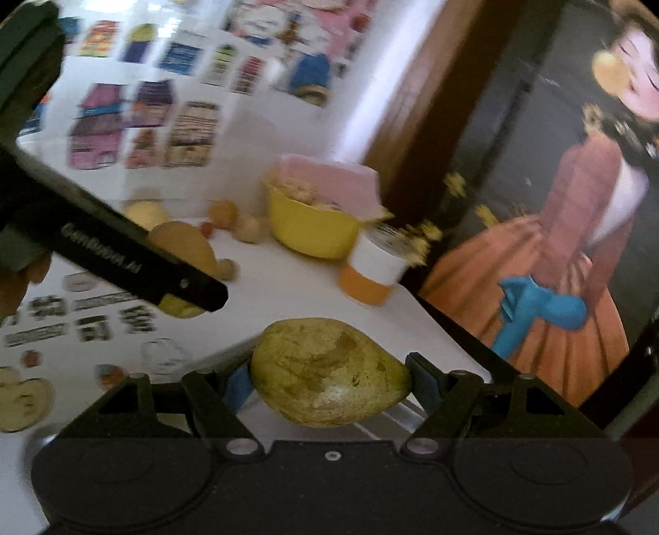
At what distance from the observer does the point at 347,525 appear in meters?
0.04

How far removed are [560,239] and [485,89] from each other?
0.40 metres

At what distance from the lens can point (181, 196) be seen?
1.355ft

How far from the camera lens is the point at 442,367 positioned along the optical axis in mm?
397

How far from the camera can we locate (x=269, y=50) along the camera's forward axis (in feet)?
1.15

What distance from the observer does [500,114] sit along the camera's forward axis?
1.879 feet

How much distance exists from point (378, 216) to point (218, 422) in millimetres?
439

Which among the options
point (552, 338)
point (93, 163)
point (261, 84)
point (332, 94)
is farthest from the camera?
point (552, 338)

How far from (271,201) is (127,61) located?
0.992 ft

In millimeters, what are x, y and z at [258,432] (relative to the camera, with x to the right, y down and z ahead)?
(-57, 115, 212)

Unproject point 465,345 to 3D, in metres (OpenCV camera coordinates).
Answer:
(0.351, 0.166, 0.753)

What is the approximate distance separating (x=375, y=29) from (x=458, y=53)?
0.538ft

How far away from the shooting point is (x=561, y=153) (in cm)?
52.1

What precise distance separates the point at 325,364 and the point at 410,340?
339 millimetres

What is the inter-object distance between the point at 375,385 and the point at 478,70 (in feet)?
2.37

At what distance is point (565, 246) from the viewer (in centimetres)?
56.8

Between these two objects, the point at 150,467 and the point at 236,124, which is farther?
the point at 236,124

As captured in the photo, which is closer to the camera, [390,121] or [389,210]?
[390,121]

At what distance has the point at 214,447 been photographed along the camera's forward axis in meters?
0.05

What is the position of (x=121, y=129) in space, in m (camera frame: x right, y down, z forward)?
(-0.257, -0.187, 0.274)

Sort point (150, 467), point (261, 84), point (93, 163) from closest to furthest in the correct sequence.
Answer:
point (150, 467), point (93, 163), point (261, 84)

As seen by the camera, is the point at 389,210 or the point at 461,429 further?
the point at 389,210

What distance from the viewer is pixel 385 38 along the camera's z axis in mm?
463
